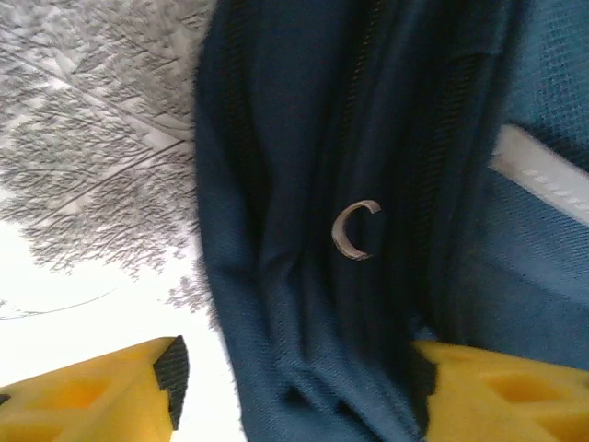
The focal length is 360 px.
Depth-wise, of the spot at pixel column 556, row 252 and the spot at pixel column 5, row 304, the nearer is the spot at pixel column 556, row 252.
Of the spot at pixel column 78, row 365 and the spot at pixel column 154, row 184, the one sitting further away is the spot at pixel column 154, row 184.
From the spot at pixel column 5, row 304 to the spot at pixel column 154, row 184 it is 6 centimeters.
The spot at pixel column 182, row 35 has a depth from the camera of 11 centimeters.
The z-distance from the camera to the spot at pixel column 319, row 398 is 10 centimeters.
From the lens, the spot at pixel column 409, row 382 is about 10 centimeters away.
As the crow flies, the spot at pixel column 556, row 252 to the spot at pixel column 409, row 382 is 5 centimeters.
